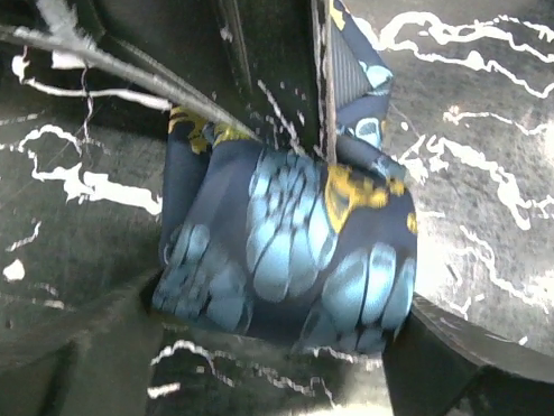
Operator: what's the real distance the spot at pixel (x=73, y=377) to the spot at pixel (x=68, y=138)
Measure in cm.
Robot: 9.8 cm
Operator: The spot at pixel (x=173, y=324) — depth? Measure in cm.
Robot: 15.2 cm
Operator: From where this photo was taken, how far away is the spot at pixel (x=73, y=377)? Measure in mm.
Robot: 81 mm
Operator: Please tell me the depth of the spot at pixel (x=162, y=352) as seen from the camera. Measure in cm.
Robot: 15.0 cm
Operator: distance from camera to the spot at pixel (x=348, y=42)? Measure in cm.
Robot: 16.6 cm
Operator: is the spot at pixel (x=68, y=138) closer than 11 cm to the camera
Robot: no
